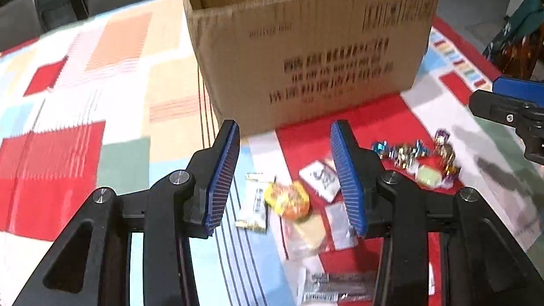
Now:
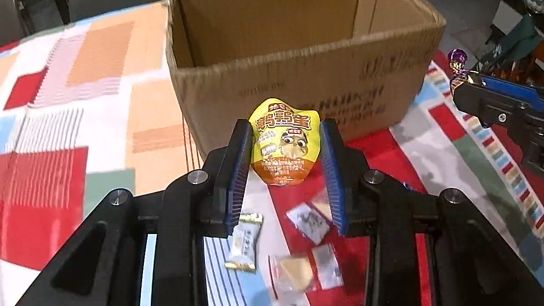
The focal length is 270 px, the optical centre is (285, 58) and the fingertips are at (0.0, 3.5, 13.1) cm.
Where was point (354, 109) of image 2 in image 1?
[362, 63]
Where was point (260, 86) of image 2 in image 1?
[269, 28]
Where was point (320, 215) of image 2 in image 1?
[333, 172]
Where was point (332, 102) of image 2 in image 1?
[339, 53]
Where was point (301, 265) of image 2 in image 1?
[314, 225]
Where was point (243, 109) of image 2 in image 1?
[253, 53]
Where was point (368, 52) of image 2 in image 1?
out of view
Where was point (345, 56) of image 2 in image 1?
[347, 1]
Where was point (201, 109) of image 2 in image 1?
[214, 53]
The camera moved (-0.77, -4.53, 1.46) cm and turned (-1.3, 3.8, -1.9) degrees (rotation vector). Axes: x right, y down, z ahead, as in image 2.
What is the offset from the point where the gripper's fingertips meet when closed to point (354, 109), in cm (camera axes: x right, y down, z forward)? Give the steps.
Match in image 1: (362, 63)
Lens distortion: small
With the camera's turn undone = (362, 63) rotated by (1.3, -3.8, 1.9) degrees = (343, 59)
Disparity in y = 59 - 109 = -50 px
Pixels from centre = 59 - 58 = 1 px
Depth = (focal length * move down - pixels from centre * move ahead) / disparity = (270 * (-4.53) - 1 * 1.46) / (-50) = (-1223.1 - 1.46) / (-50) = -1224.56 / (-50) = 24.5 cm
Right of the camera ≈ 6.5 cm
Down from the camera ≈ 4.7 cm
From the fingertips = (right, down, depth) - fingertips = (6.5, 4.7, 24.5) - (0.0, 3.5, 13.1) = (6.5, 1.2, 11.4) cm
Between the fingers? no
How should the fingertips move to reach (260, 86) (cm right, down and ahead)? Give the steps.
Match in image 1: (269, 28)
Lens distortion: small
With the camera's turn undone = (269, 28) rotated by (1.3, -3.8, 1.9) degrees = (252, 21)
Disparity in y = 21 - 86 = -65 px
Pixels from centre = 21 - 58 = -37 px
Depth = (focal length * move down - pixels from centre * move ahead) / disparity = (270 * (-4.53) - (-37) * 1.46) / (-65) = (-1223.1 - (-54.02)) / (-65) = -1169.08 / (-65) = 18.0 cm
Right of the camera = (x - centre x) * depth / focal length = (260 - 285) * 18.0 / 270 = -1.7 cm
Down from the camera = (y - centre y) * depth / focal length = (86 - 58) * 18.0 / 270 = 1.9 cm
From the fingertips = (right, down, depth) - fingertips = (-1.7, 1.9, 18.0) - (0.0, 3.5, 13.1) = (-1.7, -1.6, 4.9) cm
Between the fingers? no
